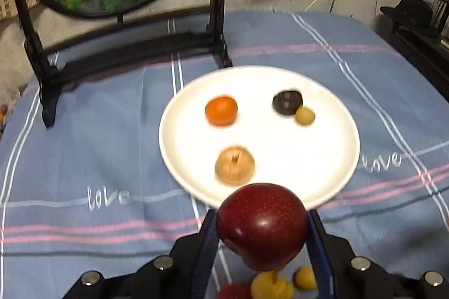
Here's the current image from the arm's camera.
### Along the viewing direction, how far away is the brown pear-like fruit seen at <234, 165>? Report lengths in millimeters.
267 mm from the camera.

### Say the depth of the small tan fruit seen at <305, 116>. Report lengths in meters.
It's roughly 0.341 m from the lens.

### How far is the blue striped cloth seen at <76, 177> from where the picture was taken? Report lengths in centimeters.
Somewhere near 26.4 cm.

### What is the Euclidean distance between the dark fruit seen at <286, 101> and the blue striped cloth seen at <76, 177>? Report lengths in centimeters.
Looks like 31.0 cm.

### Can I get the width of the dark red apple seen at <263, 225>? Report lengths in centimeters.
Maybe 3.9 cm.

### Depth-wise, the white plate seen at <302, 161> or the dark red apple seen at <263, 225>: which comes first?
That would be the dark red apple.

